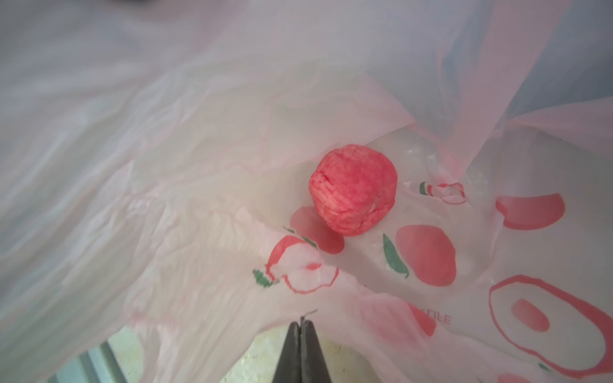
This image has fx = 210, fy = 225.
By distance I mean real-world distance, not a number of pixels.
Euclidean distance the point at [385, 213] to the point at [516, 172] ... 131 millimeters
the apple seen at [353, 190] distance from viewpoint ... 169 millimeters
the point at [553, 234] / the apple seen at [353, 190] distance ... 170 millimeters
the point at [317, 308] z distance from camera ... 171 millimeters
